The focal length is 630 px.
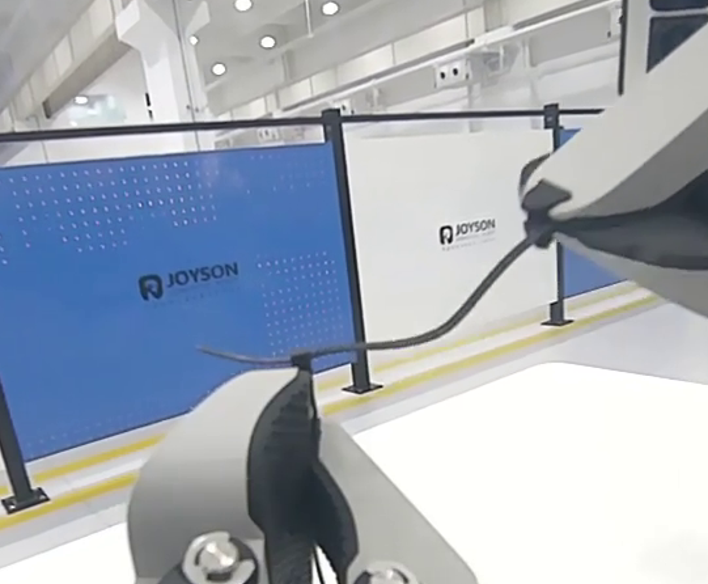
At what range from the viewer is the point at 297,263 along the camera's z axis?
2.505 m

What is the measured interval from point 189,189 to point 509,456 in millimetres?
1879

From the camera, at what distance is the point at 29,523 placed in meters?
1.764

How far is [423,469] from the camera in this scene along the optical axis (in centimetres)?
53.2

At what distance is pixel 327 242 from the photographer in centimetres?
259.2

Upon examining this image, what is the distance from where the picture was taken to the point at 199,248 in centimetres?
225.2

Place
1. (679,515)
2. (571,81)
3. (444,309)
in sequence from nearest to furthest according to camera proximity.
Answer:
(679,515)
(444,309)
(571,81)

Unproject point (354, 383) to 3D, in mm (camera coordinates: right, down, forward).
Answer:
(6, 384, 2663)

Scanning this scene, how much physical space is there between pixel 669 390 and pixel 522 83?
18.973 feet

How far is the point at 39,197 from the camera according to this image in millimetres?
1901

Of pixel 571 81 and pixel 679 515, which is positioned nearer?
pixel 679 515

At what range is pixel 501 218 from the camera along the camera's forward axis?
10.524 ft

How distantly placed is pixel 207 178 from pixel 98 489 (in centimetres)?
113.2

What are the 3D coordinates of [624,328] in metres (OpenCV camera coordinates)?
(1.398, 0.193, 3.368)

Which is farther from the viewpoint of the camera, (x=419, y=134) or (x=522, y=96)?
(x=522, y=96)

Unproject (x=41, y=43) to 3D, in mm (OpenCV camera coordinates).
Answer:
(-2770, -2197, 5762)

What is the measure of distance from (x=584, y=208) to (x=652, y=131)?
0.016 m

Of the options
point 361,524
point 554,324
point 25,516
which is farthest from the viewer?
point 554,324

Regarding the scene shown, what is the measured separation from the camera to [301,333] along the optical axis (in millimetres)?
2539

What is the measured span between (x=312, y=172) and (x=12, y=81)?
16.134 ft

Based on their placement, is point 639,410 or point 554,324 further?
point 554,324

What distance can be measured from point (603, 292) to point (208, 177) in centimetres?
250.8

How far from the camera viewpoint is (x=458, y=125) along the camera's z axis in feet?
10.692
